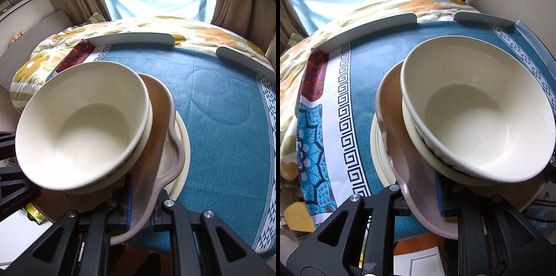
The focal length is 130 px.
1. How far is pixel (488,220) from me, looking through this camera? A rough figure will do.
~6cm
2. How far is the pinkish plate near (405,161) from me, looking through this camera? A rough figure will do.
~8cm
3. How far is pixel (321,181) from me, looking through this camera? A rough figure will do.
~15cm
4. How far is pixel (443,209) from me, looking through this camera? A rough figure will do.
~7cm
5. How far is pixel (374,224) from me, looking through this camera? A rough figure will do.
~5cm
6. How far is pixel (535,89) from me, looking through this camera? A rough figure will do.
~7cm
